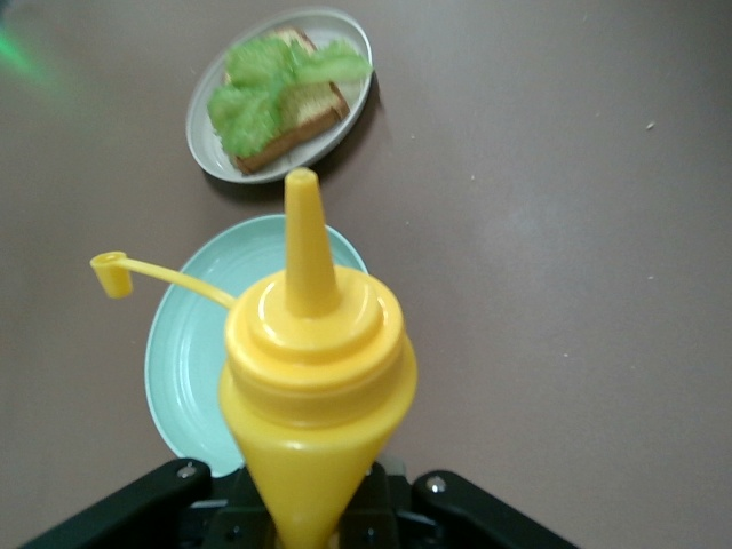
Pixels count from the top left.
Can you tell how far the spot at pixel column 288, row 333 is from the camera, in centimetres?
8.7 centimetres.

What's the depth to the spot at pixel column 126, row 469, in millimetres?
353 millimetres.

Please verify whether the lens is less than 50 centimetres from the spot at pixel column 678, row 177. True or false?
True.

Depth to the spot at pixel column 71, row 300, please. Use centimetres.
44.8 centimetres.

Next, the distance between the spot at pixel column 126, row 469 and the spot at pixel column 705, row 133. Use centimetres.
49.4 centimetres.

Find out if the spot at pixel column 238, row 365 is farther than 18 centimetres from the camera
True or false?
False.

